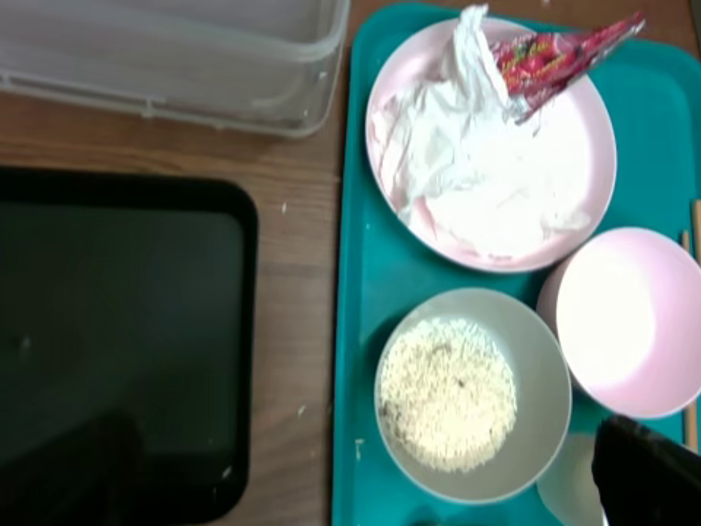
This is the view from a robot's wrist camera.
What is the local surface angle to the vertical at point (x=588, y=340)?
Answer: Approximately 88°.
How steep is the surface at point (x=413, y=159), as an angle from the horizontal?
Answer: Approximately 4°.
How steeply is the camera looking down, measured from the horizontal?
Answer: Approximately 78°.
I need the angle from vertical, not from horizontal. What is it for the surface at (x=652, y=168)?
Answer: Approximately 90°.
